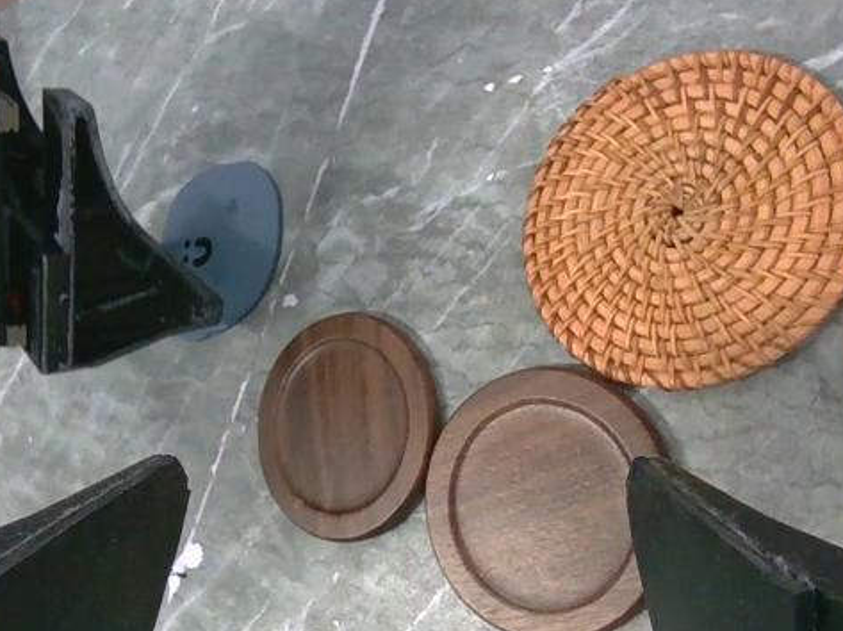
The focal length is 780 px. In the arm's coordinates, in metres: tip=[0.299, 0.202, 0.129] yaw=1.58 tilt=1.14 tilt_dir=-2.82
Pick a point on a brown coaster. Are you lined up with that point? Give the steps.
Brown coaster: at (544, 441)
Where the gripper would land if lowered vertically: (623, 488)
Offset right in the image ≈ -0.025 m
Offset up in the image ≈ 0.015 m
Image right, in the arm's axes = (cos(yaw), sin(yaw)) = (cos(1.58), sin(1.58)) = (-0.009, 1.000)
Image up, in the arm's axes = (-sin(yaw), cos(yaw)) = (-1.000, -0.009)
Move = offset right × image right + offset up × image up = -0.025 × (-0.009, 1.000) + 0.015 × (-1.000, -0.009) = (-0.015, -0.025) m
New position = tip + move = (0.299, 0.202) + (-0.015, -0.025) = (0.284, 0.177) m
Length of the move = √((-0.015)² + (-0.025)²) = 0.029 m
Lined up (within 0.02 m)? 0.029 ≥ 0.02, so no
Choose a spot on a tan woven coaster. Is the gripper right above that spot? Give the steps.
Tan woven coaster: at (701, 193)
Where the gripper would land if lowered vertically: (623, 488)
Offset right in the image ≈ 0.031 m
Offset up in the image ≈ 0.089 m
Image right, in the arm's axes = (cos(yaw), sin(yaw)) = (cos(1.58), sin(1.58)) = (-0.009, 1.000)
Image up, in the arm's axes = (-sin(yaw), cos(yaw)) = (-1.000, -0.009)
Move = offset right × image right + offset up × image up = 0.031 × (-0.009, 1.000) + 0.089 × (-1.000, -0.009) = (-0.089, 0.030) m
New position = tip + move = (0.299, 0.202) + (-0.089, 0.030) = (0.210, 0.232) m
Length of the move = √((-0.089)² + 0.030²) = 0.094 m
Lined up (within 0.02 m)? 0.094 ≥ 0.02, so no
